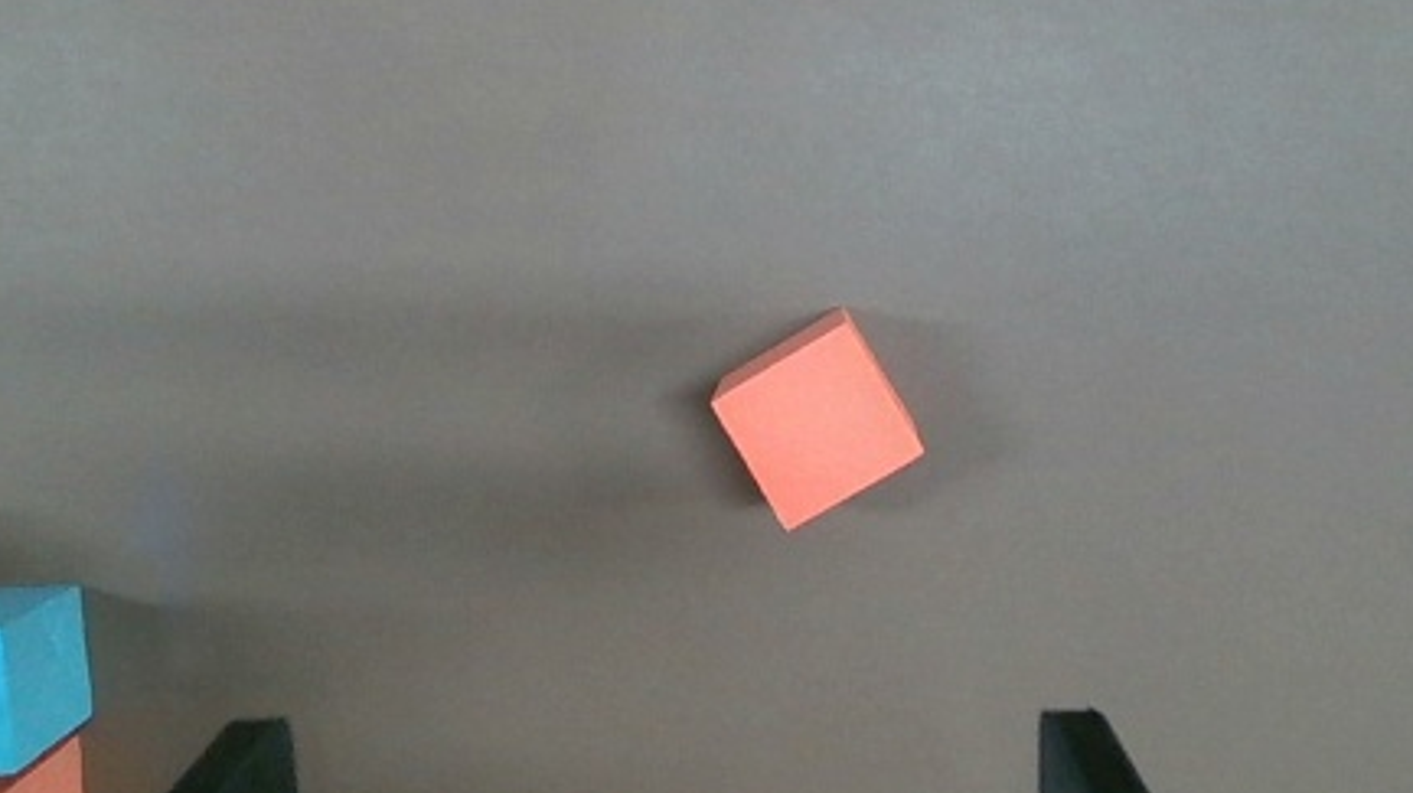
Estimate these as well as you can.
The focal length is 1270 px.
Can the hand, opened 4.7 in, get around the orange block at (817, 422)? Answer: Yes
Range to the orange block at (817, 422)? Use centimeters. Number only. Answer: 48.6
